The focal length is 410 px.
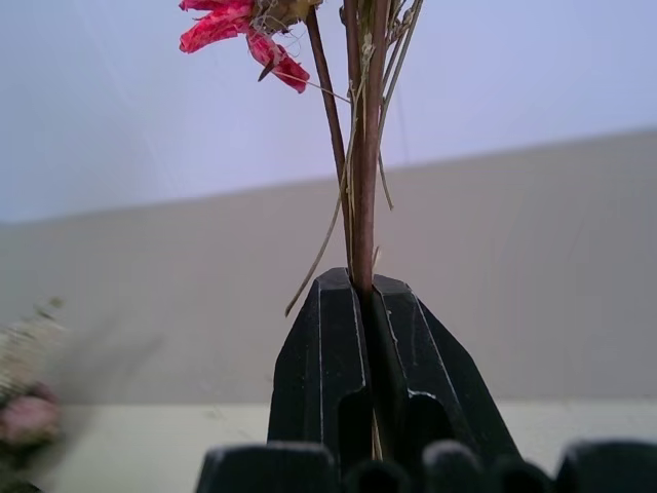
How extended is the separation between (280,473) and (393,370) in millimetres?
24

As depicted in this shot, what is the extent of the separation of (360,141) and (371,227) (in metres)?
0.017

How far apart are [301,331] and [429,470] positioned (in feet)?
0.096

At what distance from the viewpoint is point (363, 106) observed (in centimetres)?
7.7

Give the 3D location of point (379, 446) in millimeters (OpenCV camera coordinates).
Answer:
(10, 36, 72)

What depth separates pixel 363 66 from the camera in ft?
0.250

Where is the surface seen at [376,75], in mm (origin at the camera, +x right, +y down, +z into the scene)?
(10, -32, 75)

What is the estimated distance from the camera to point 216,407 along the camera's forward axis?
0.359 m

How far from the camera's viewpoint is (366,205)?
0.078m

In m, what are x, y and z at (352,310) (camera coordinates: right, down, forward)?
(0.005, 0.012, 0.075)

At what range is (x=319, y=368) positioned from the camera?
6.3cm

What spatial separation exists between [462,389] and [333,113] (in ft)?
0.210

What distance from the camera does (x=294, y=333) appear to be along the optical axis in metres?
0.072

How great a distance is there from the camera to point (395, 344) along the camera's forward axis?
0.221ft

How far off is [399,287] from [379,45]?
4.7cm

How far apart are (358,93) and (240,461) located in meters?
0.064

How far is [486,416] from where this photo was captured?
0.061 meters

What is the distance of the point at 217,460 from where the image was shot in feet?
0.160

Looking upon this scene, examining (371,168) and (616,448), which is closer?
(616,448)
